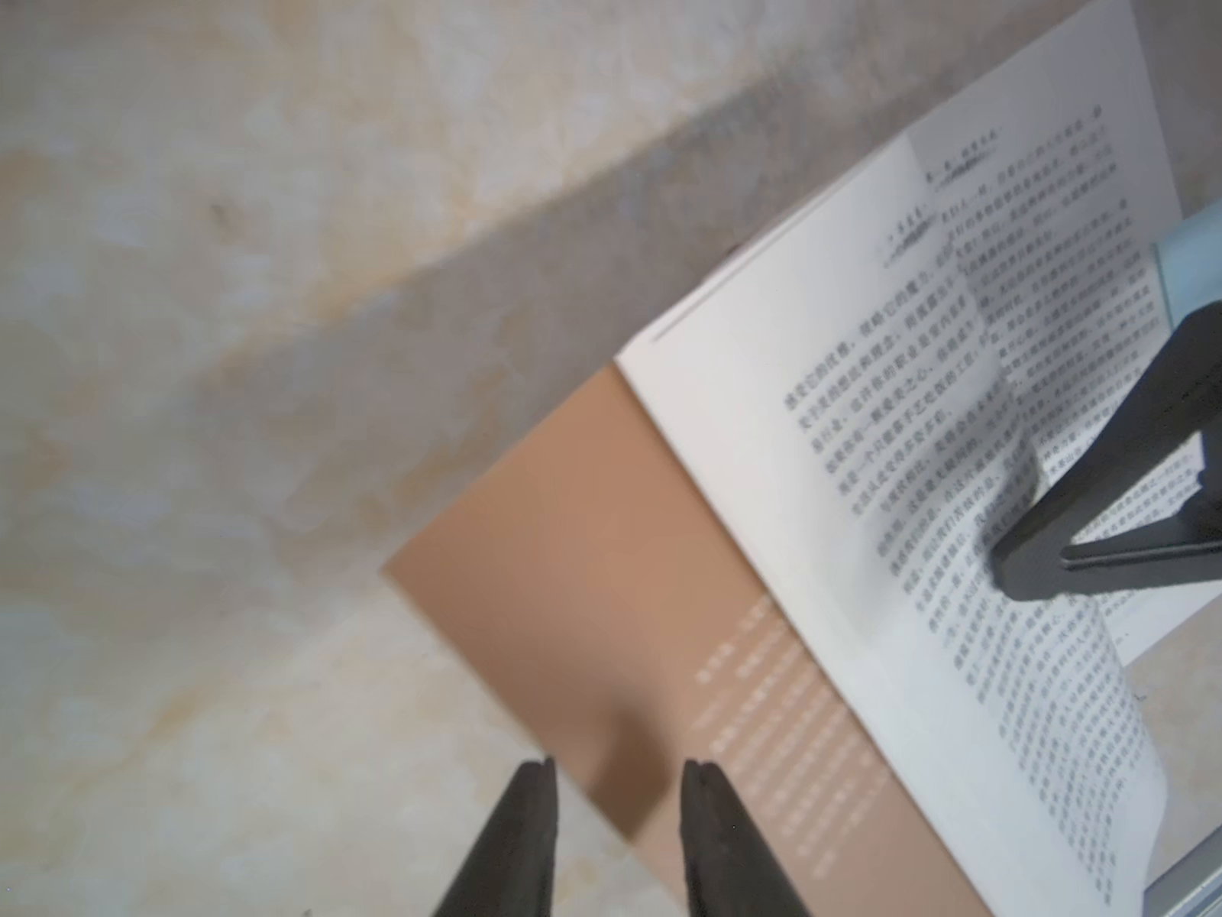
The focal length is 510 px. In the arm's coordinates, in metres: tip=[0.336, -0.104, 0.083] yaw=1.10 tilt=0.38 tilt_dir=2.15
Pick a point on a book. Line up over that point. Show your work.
Book: pixel (706, 581)
Where the gripper would land: (592, 755)
Offset right in the image ≈ 0.024 m
Offset up in the image ≈ 0.028 m
Image right, in the arm's axes = (cos(yaw), sin(yaw)) = (cos(1.10), sin(1.10)) = (0.454, 0.891)
Image up, in the arm's axes = (-sin(yaw), cos(yaw)) = (-0.891, 0.454)
Move = offset right × image right + offset up × image up = 0.024 × (0.454, 0.891) + 0.028 × (-0.891, 0.454) = (-0.014, 0.034) m
Target = tip + move = (0.336, -0.104) + (-0.014, 0.034) = (0.322, -0.070) m
Distance to move = √((-0.014)² + 0.034²) = 0.037 m
Already lined up (within 0.02 m)? 0.037 ≥ 0.02, so no
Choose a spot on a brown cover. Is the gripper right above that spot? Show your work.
Brown cover: pixel (650, 673)
Where the gripper would land: (592, 755)
Offset right in the image ≈ 0.011 m
Offset up in the image ≈ 0.013 m
Image right, in the arm's axes = (cos(yaw), sin(yaw)) = (cos(1.10), sin(1.10)) = (0.454, 0.891)
Image up, in the arm's axes = (-sin(yaw), cos(yaw)) = (-0.891, 0.454)
Move = offset right × image right + offset up × image up = 0.011 × (0.454, 0.891) + 0.013 × (-0.891, 0.454) = (-0.007, 0.016) m
Target = tip + move = (0.336, -0.104) + (-0.007, 0.016) = (0.329, -0.088) m
Distance to move = √((-0.007)² + 0.016²) = 0.017 m
Lined up (within 0.02 m)? 0.017 < 0.02, so yes
